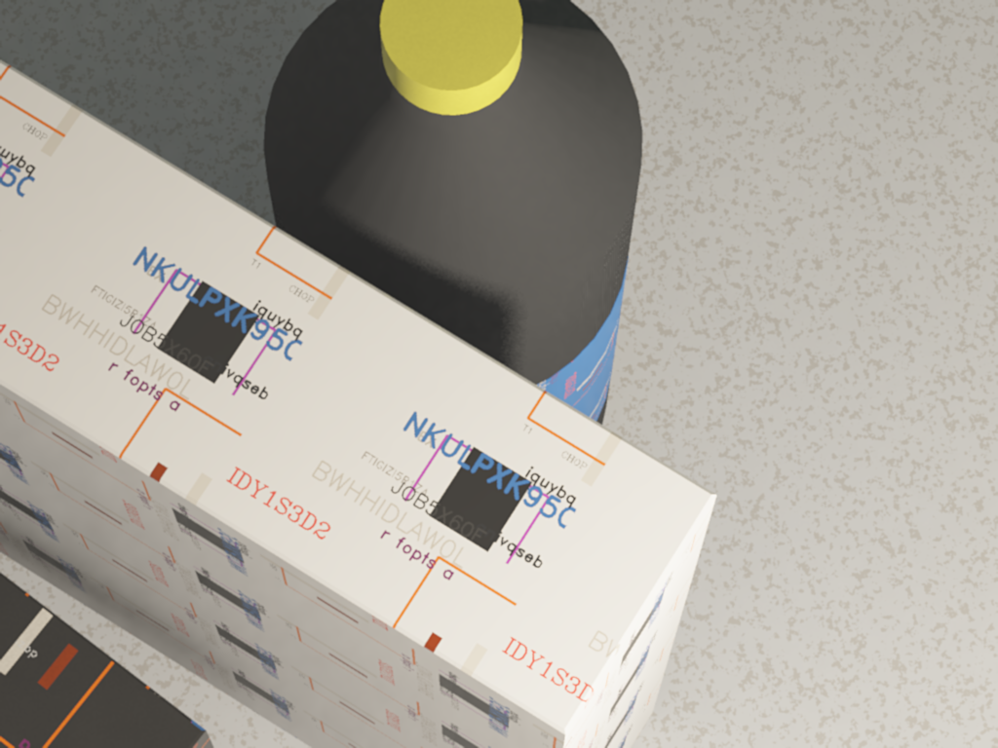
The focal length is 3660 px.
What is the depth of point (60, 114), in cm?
79.0
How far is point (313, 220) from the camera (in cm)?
83.2
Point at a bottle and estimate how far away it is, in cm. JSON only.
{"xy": [469, 172], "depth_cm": 80.1}
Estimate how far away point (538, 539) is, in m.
0.767
